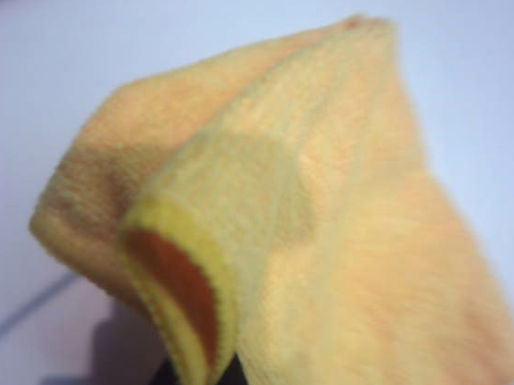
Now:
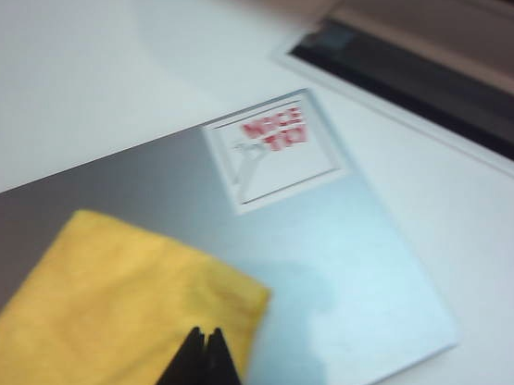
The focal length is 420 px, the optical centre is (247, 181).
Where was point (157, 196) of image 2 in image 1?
out of view
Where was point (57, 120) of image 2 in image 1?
out of view
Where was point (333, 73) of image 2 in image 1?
out of view
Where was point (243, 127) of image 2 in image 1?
out of view
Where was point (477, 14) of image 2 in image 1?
out of view
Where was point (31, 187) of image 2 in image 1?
out of view
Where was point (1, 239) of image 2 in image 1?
out of view
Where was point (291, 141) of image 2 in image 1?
out of view
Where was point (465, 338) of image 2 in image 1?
out of view
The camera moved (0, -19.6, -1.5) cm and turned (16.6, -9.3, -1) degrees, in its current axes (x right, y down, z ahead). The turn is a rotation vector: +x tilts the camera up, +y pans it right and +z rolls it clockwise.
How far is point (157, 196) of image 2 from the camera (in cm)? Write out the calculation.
In image 1: out of view, so can't triangulate
Depth ≈ 31.5 cm
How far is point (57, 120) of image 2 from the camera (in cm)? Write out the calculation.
In image 1: out of view, so can't triangulate
Depth ≈ 38.9 cm
